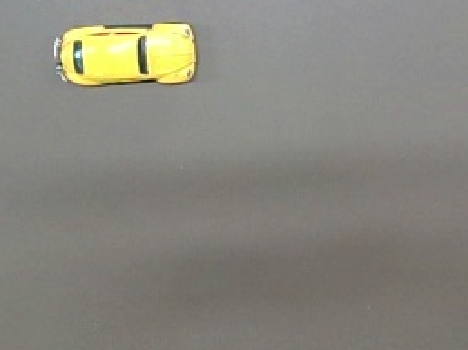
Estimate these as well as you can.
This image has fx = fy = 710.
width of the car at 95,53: 0.04m
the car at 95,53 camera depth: 0.54m
